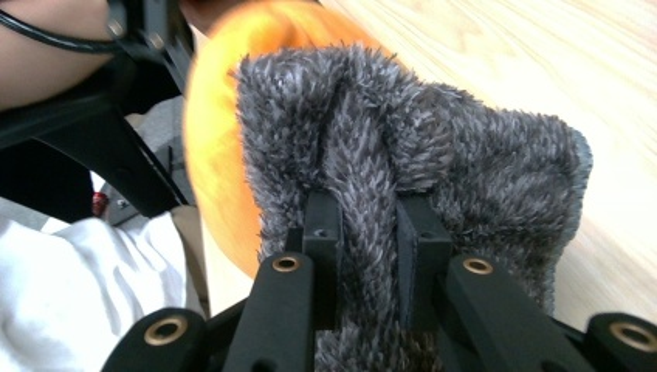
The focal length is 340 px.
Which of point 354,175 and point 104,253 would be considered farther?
point 104,253

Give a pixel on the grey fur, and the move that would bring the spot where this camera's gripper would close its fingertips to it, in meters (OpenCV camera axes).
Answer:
(403, 171), offset (0.010, -0.012, -0.026)

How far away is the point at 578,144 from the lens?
0.10 meters

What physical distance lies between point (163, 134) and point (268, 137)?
174.3 cm

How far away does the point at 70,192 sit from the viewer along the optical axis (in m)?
1.10

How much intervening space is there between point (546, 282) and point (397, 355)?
0.06m

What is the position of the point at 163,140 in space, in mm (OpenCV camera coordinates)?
(-782, -221, 1596)

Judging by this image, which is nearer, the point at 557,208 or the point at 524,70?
the point at 557,208

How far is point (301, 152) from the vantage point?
8.6 centimetres

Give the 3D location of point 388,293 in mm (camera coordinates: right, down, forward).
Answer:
(15, 26, 82)

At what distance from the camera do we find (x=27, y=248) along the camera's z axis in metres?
0.32

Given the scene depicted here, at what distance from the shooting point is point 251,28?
11.2 cm

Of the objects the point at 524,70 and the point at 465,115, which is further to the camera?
the point at 524,70

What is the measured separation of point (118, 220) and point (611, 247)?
60.90 inches

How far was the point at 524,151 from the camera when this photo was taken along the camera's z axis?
95mm

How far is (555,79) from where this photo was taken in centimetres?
21.3

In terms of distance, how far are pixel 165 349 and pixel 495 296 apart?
57 mm

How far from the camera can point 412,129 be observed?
0.273ft
